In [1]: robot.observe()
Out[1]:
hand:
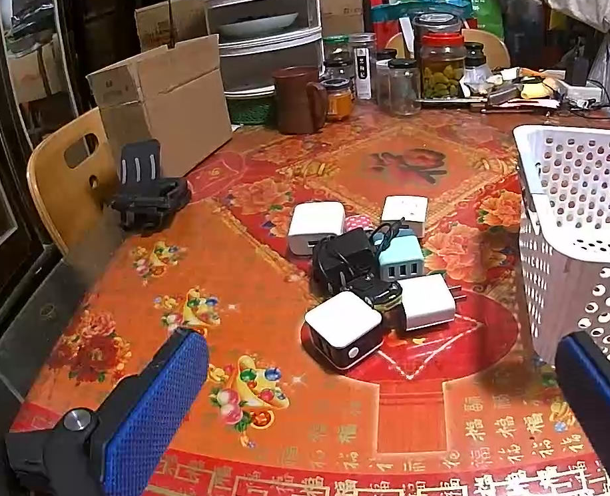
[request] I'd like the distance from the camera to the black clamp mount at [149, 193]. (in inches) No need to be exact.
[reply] 21 inches
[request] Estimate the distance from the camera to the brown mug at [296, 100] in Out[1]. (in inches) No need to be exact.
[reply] 28 inches
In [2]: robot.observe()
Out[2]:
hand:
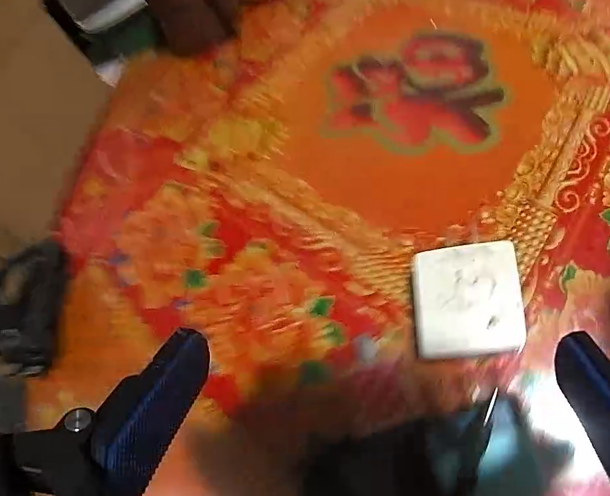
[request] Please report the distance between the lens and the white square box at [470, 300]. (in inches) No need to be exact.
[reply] 7 inches
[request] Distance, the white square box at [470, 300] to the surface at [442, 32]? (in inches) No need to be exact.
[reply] 9 inches
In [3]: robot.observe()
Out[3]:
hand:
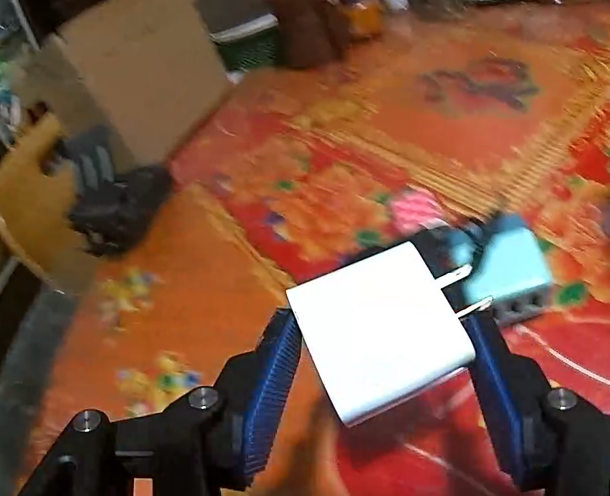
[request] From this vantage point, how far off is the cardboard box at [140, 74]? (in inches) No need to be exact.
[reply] 17 inches
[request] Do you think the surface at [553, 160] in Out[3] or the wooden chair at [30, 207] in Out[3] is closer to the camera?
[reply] the surface at [553, 160] in Out[3]
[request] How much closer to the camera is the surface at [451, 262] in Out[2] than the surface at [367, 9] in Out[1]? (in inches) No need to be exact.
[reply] 37 inches
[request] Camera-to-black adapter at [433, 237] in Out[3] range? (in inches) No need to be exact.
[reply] 8 inches
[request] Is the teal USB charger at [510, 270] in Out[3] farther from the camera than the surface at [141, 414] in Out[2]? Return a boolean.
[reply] true
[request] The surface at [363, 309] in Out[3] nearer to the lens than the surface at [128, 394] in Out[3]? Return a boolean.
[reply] true
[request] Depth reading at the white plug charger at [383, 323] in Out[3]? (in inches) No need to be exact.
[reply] 4 inches
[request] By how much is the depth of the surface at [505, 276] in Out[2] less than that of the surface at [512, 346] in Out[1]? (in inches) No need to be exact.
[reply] 5 inches
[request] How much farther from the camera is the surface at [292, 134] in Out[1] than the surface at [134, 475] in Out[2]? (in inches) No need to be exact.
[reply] 26 inches
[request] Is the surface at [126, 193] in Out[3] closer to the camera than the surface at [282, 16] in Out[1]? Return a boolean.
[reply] true
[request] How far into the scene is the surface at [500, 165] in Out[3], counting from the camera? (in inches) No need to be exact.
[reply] 10 inches
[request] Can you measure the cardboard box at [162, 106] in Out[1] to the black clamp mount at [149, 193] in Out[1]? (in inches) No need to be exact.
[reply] 6 inches
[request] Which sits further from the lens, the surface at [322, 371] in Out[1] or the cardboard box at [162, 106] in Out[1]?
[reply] the cardboard box at [162, 106] in Out[1]
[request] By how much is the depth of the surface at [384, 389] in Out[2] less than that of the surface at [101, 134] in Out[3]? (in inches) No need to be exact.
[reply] 6 inches
